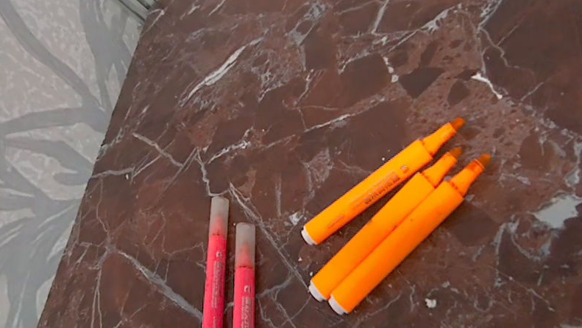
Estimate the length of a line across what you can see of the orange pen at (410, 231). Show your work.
True size ≈ 12.2 cm
Edge pixels: (333, 310), (487, 155)
Size in pixels = √((487 − 333)² + (310 − 155)²) = 218 px
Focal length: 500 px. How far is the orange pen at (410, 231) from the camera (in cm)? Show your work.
Depth = focal length × true size / size in pixels = 500 × 12.2 / 218 = 28.0 cm
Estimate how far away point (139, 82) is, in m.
0.677
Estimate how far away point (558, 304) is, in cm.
23.6
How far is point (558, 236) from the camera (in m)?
0.247
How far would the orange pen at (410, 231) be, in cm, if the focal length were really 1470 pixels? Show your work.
Depth = focal length × true size / size in pixels = 1470 × 12.2 / 218 = 82.3 cm
